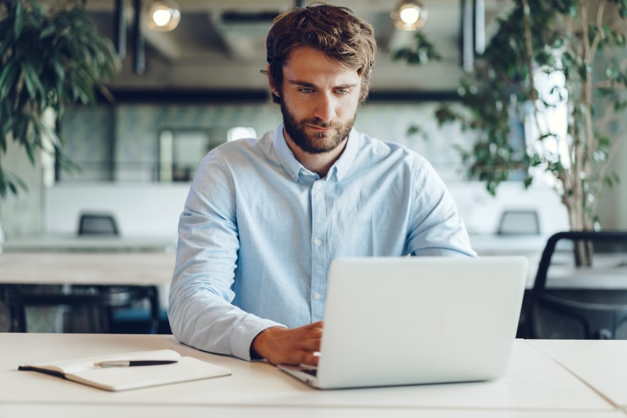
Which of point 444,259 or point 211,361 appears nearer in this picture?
point 444,259

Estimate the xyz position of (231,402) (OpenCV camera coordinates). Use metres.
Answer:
(-0.11, 0.26, 0.91)

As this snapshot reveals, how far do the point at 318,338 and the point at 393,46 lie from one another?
1024 centimetres

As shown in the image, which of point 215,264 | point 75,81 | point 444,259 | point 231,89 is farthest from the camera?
point 231,89

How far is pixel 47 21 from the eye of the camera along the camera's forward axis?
2.95m

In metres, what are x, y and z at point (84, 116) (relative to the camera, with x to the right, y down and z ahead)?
(-4.40, -1.78, 13.24)

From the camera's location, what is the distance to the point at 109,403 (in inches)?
35.1

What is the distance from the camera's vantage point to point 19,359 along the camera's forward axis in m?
1.16

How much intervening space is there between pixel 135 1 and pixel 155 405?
406 cm

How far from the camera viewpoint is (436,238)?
1566 mm

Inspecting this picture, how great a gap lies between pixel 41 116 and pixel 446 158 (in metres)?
10.3

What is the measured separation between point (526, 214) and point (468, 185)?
249 cm

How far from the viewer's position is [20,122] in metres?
3.02

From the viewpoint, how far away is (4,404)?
0.88 metres

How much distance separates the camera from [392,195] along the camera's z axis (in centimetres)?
167

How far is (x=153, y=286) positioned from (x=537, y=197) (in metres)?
7.18

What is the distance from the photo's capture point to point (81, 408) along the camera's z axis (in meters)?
0.87

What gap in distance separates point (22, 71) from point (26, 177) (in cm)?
262

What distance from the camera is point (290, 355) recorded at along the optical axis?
1090mm

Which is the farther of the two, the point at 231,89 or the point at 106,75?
the point at 231,89

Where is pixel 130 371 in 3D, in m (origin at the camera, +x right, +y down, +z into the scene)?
(-0.27, 0.24, 1.03)

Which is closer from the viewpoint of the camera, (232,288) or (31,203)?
(232,288)

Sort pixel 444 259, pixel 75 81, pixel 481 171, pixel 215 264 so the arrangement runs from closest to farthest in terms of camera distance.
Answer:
1. pixel 444 259
2. pixel 215 264
3. pixel 75 81
4. pixel 481 171
